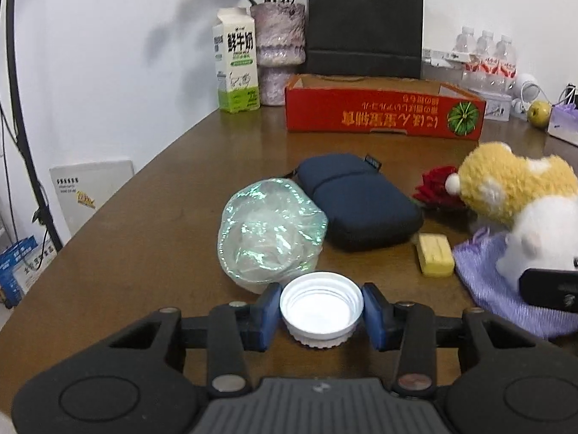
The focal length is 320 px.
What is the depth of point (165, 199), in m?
0.297
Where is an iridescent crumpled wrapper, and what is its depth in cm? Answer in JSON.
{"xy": [270, 235], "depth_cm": 15.1}
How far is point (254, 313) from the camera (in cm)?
10.8
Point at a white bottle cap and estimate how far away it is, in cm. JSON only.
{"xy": [321, 308], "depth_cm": 13.9}
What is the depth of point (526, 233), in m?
0.160
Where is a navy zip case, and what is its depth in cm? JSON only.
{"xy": [359, 199], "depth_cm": 23.9}
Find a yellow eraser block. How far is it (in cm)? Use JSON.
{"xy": [435, 254], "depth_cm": 20.3}
